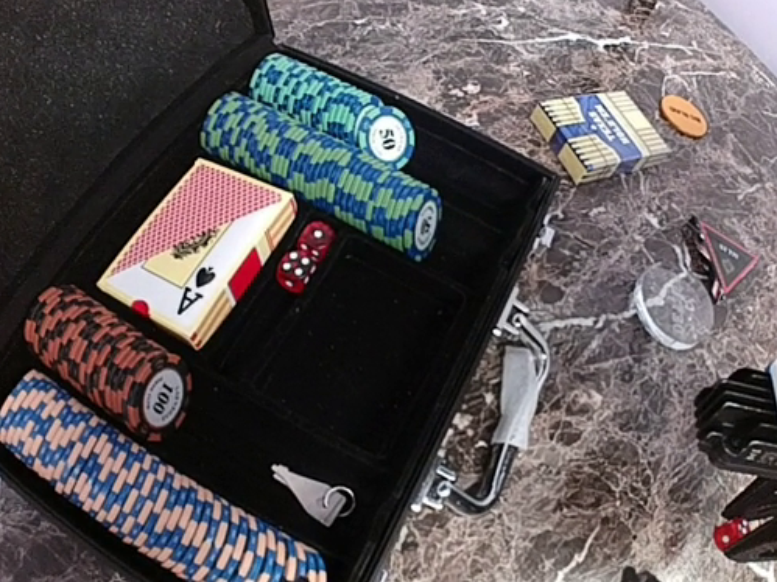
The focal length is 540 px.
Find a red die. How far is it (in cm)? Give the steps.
Location: (298, 266)
Edges: (284, 286), (304, 253)
Apparent span = sqrt((304 - 284)^2 + (286 - 253)^2) = 39 px
True span: about 2.0 cm
Depth = focal length * true span / apparent span = 540 * 2.0 / 39 = 27.7 cm
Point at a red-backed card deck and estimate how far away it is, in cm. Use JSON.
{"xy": [186, 266], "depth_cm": 23.2}
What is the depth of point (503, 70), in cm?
39.1
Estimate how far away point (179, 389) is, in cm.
21.9
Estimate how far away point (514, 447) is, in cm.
26.0
